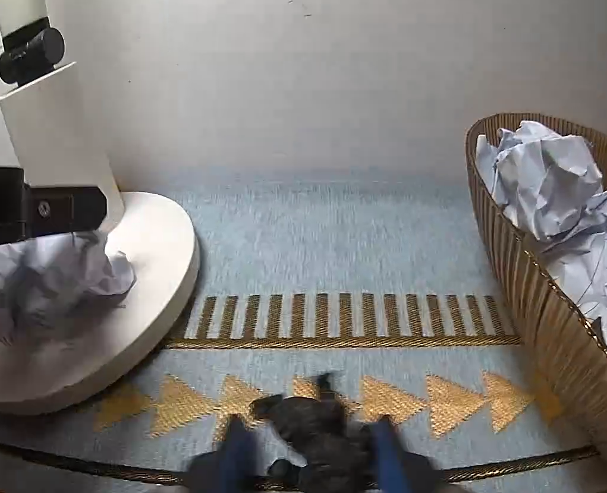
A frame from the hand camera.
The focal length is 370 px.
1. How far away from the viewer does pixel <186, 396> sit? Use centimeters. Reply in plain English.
Roughly 12cm from the viewpoint.
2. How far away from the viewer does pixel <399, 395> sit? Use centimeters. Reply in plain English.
Roughly 12cm from the viewpoint.
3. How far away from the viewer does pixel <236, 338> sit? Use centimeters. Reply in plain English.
Roughly 15cm from the viewpoint.
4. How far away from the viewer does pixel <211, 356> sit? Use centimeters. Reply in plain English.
Roughly 14cm from the viewpoint.
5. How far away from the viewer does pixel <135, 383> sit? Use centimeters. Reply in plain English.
Roughly 13cm from the viewpoint.
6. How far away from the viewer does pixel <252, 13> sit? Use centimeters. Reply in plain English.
Roughly 21cm from the viewpoint.
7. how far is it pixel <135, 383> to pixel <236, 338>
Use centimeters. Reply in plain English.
5cm or so.
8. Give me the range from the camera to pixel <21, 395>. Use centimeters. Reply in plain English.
It's about 11cm away.
